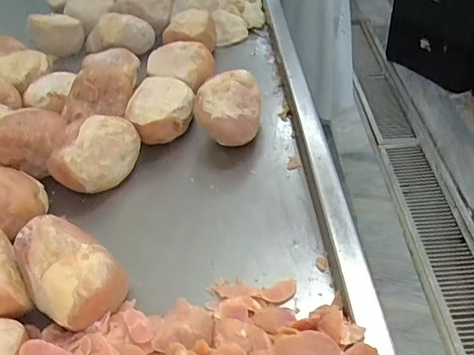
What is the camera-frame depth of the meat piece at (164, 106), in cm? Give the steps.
Opposite edges: (125, 111), (192, 111)
True size parallel to the image plane: about 12.7 cm
Size in the image = 192 - 125 = 67 px
Focal length: about 470 px
Depth = focal length * true size / size in the image = 470 * 12.7 / 67 = 89.1 cm
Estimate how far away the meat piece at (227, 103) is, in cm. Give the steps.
Opposite edges: (232, 69), (232, 147)
True size parallel to the image plane: about 13.6 cm
Size in the image = 147 - 69 = 78 px
Depth = focal length * true size / size in the image = 470 * 13.6 / 78 = 81.9 cm
